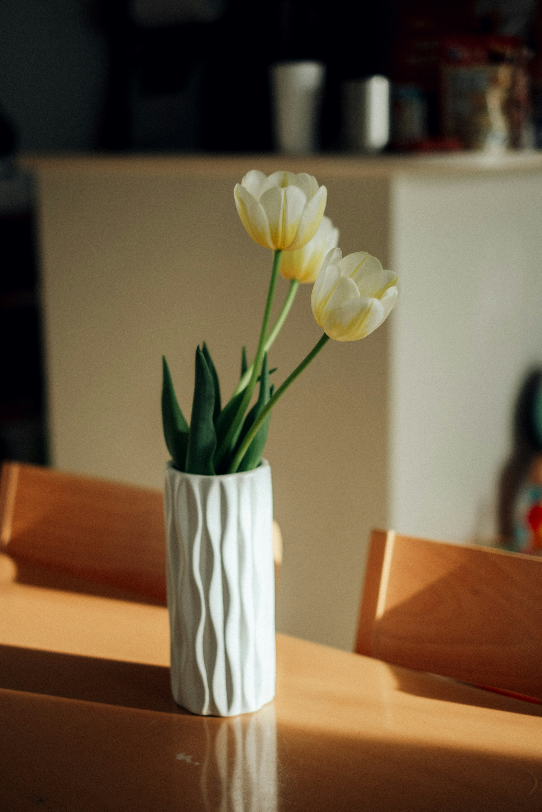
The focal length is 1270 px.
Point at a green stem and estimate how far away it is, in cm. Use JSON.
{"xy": [254, 365], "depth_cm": 105.7}
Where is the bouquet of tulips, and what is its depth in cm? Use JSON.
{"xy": [332, 308], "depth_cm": 100.5}
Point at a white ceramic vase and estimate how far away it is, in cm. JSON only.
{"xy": [220, 589], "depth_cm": 104.7}
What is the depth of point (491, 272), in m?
1.934
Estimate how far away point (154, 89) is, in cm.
213.2
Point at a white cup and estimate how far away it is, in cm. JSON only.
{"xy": [297, 105], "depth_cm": 182.5}
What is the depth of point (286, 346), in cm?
178.2
